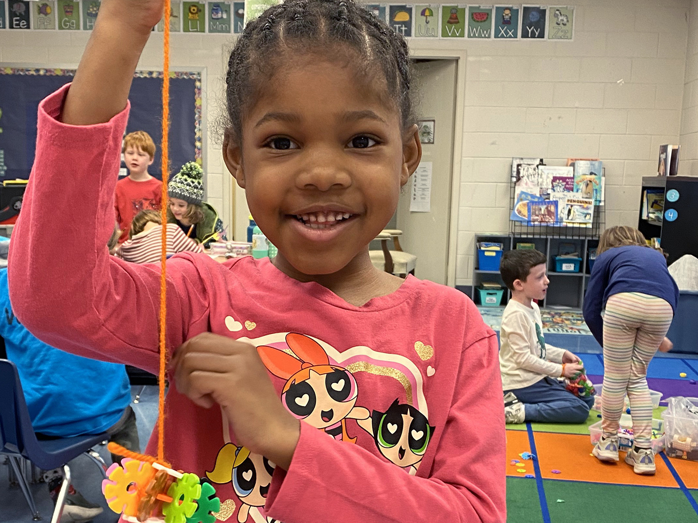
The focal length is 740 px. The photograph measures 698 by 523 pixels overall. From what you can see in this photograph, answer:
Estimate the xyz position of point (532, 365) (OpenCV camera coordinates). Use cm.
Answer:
(91, 52, 367)

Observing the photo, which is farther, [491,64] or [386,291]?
[491,64]

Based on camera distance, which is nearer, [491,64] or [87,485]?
[87,485]

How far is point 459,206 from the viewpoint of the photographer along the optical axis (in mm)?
7338

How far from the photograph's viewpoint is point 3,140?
287 inches

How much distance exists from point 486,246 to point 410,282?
6451 mm

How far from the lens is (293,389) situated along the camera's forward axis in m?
0.76

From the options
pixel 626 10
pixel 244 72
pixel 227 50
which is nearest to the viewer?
pixel 244 72

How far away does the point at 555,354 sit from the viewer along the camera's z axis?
13.4 feet

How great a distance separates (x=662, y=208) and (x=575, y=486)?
12.7 feet

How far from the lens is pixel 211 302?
778mm

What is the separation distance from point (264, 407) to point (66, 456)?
190cm

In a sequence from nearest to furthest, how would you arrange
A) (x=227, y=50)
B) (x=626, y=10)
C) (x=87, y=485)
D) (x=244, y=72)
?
(x=244, y=72) < (x=227, y=50) < (x=87, y=485) < (x=626, y=10)

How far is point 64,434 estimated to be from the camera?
241 centimetres

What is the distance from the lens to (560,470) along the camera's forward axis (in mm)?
3135

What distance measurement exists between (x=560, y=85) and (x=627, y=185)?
1.16 meters

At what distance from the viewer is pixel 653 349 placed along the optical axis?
10.8 feet

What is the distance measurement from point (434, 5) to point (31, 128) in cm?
401

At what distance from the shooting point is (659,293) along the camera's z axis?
322cm

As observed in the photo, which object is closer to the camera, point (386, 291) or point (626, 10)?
point (386, 291)

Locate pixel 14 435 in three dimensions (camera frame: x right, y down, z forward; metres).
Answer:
(-0.98, 0.51, 2.21)

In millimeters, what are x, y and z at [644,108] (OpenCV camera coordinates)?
(2802, -1452, 6999)

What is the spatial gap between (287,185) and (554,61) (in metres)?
6.87
